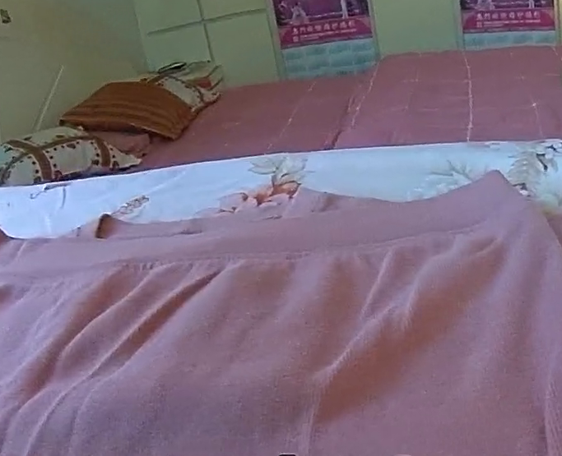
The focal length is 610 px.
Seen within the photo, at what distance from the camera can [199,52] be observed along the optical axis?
261.8 cm

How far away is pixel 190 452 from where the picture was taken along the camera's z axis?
0.824ft

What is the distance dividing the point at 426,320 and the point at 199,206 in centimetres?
25.0

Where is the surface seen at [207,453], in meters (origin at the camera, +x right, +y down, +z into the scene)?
(-0.033, 0.095, 0.249)

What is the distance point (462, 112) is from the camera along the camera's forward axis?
1335 millimetres

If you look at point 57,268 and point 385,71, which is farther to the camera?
point 385,71

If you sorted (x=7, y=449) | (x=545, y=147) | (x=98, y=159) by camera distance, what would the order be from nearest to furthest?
(x=7, y=449) < (x=545, y=147) < (x=98, y=159)

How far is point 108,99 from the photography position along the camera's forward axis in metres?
1.846

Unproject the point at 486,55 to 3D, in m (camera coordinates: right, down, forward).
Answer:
(0.626, -0.559, 1.811)

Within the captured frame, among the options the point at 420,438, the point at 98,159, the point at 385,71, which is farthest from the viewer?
the point at 385,71

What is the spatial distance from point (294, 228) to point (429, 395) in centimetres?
18.1

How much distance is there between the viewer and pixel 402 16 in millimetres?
2377

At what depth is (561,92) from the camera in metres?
1.369

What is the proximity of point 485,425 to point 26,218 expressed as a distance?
1.578 feet

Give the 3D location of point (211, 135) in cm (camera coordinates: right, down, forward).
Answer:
(-20.1, -26.8, 174.9)

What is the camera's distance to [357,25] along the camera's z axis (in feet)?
7.986

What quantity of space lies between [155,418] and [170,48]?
8.387 ft

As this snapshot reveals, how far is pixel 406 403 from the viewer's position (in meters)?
0.250

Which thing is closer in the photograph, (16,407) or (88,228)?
(16,407)

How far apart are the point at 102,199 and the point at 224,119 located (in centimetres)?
133.7

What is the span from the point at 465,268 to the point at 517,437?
0.124m

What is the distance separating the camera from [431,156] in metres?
0.480

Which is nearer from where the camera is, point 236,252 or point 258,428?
point 258,428
